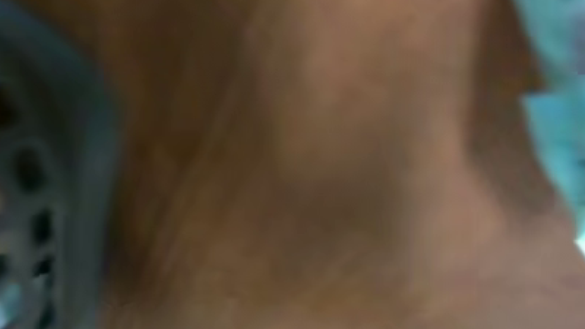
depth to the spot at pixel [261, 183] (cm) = 19.3
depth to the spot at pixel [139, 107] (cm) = 21.0
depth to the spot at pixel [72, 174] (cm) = 19.2
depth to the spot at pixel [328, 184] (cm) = 17.7
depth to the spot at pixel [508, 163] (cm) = 14.2
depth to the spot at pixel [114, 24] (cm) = 19.5
